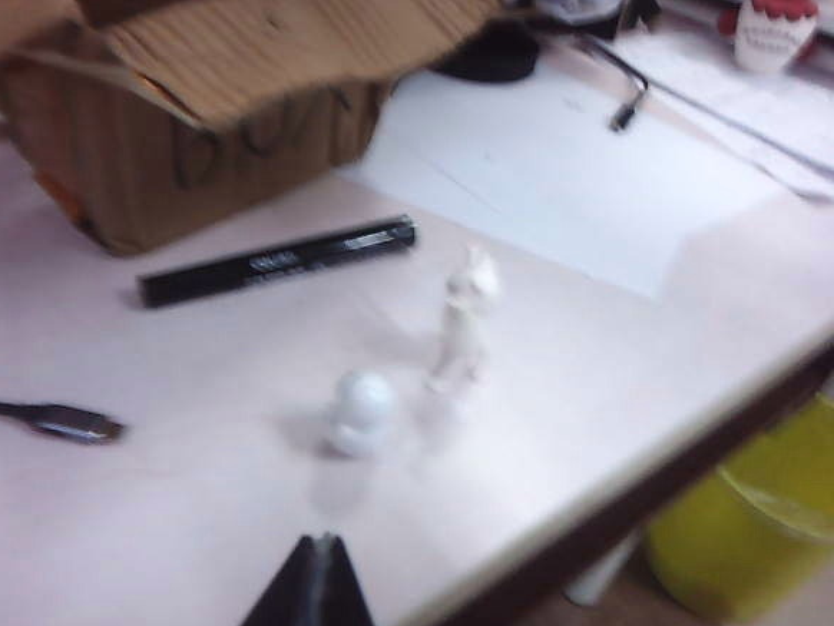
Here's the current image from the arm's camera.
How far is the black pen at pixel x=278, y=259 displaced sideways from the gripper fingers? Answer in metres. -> 0.045 left
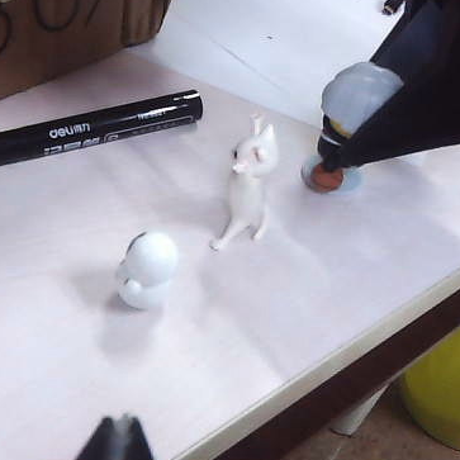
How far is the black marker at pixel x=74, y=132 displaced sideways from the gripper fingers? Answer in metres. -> 0.047 left
